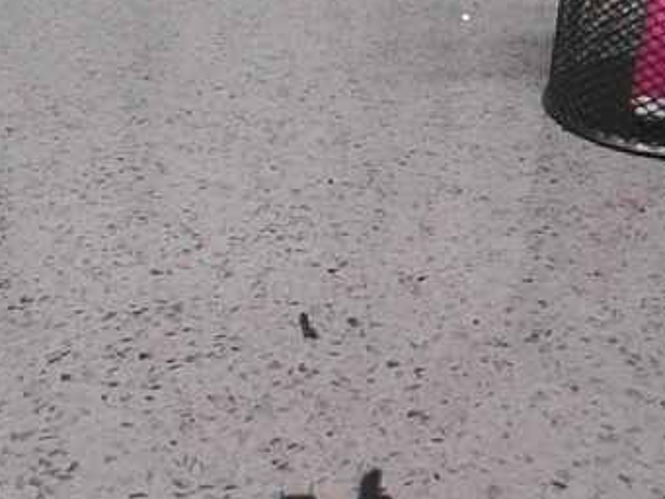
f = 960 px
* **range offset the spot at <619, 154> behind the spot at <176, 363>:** 8.9 centimeters
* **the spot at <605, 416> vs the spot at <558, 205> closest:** The spot at <605, 416>
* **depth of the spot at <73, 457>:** 18.6 centimeters
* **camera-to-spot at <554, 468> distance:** 18.5 centimeters
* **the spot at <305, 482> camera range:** 18.0 centimeters
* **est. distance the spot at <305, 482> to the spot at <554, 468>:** 4.8 centimeters
